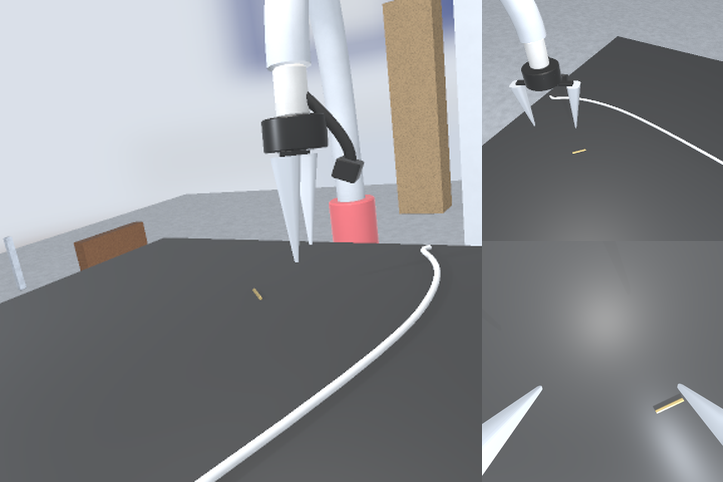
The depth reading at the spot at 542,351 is 117 mm.
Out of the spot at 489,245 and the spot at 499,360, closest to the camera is the spot at 489,245.
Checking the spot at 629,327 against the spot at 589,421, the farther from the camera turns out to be the spot at 589,421.
